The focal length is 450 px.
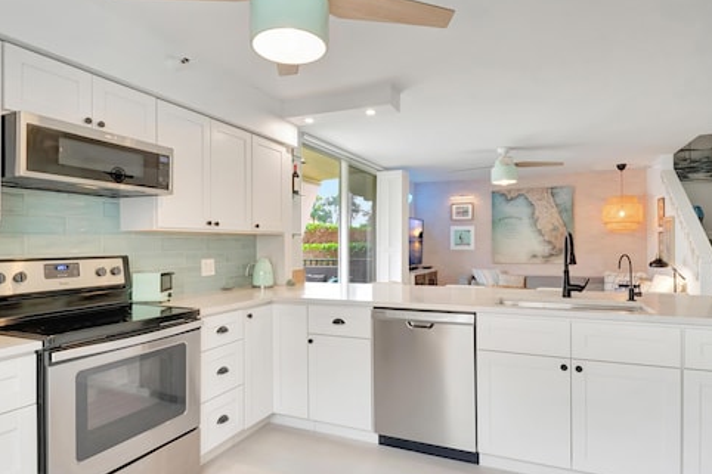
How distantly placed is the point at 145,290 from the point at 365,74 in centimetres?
186

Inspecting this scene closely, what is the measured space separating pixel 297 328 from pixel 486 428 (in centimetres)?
127

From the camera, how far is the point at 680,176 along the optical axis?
6.26 m

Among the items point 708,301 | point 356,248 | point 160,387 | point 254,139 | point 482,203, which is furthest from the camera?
point 482,203

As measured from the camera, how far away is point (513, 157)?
5.46m

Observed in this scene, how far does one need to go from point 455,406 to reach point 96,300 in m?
2.01

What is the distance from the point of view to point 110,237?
2505mm

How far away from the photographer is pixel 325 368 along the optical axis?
283 centimetres

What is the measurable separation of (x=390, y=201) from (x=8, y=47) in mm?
4875

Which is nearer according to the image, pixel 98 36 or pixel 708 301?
pixel 98 36

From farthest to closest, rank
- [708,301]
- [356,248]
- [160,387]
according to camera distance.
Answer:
1. [356,248]
2. [708,301]
3. [160,387]

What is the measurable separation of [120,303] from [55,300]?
0.34 metres

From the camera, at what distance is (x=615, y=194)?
675cm

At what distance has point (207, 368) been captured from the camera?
2.42 m

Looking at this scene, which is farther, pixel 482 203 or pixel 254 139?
pixel 482 203

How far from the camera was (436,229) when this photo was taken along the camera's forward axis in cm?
793

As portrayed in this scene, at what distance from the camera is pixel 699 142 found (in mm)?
6171

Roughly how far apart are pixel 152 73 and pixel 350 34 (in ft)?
3.46

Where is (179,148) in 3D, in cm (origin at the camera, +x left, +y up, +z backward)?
(101, 51, -260)

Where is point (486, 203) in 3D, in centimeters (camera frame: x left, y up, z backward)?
(-218, 56, -757)

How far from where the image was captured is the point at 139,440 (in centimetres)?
193

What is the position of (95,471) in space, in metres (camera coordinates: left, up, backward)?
(1.02, -0.92, -1.73)

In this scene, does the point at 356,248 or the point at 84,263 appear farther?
the point at 356,248
